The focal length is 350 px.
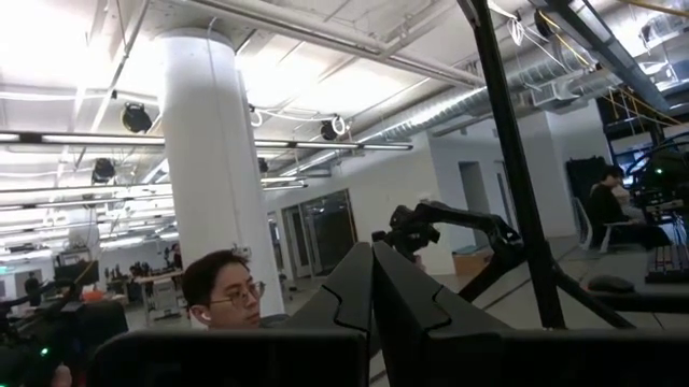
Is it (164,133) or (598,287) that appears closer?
(598,287)

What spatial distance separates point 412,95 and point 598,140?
106.31 inches

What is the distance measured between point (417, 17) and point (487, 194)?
3.46 m

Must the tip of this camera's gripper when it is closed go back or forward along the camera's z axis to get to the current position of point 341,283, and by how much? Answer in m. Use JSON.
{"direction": "back", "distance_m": 0.033}

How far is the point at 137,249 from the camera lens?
205.23 inches

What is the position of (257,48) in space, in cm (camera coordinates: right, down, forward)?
(-79.2, -138.8, 327.6)

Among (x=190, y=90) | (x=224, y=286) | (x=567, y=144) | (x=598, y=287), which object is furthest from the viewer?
(x=567, y=144)

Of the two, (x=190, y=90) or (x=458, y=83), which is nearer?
(x=190, y=90)

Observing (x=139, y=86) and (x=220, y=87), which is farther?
(x=139, y=86)

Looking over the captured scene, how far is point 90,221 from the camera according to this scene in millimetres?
5036

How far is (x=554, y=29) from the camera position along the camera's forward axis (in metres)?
3.69

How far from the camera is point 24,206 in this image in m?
4.71

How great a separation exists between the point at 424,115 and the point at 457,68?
3.126 feet

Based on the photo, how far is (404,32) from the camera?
3.28 metres

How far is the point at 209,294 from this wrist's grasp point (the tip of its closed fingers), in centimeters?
93.8

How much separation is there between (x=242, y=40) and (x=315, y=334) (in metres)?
3.50

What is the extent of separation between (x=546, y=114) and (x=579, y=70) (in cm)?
91.0

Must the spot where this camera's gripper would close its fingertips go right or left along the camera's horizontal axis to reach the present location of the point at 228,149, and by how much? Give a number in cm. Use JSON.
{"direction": "left", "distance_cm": 94.3}

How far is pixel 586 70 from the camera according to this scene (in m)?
4.45

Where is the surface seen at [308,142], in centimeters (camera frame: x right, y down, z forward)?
(-49.3, -78.9, 515.2)

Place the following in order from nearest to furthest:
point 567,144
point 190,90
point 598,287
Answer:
point 598,287, point 190,90, point 567,144

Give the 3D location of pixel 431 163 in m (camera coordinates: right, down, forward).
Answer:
(1.435, -0.515, 5.610)

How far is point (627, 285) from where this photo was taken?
3.321 feet

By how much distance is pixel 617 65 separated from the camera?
10.950 ft

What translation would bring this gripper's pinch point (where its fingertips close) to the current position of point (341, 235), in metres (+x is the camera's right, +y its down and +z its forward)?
(-0.012, 0.649, 5.719)

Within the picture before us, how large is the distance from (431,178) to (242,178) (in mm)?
3509

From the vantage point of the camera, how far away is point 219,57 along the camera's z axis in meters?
2.99
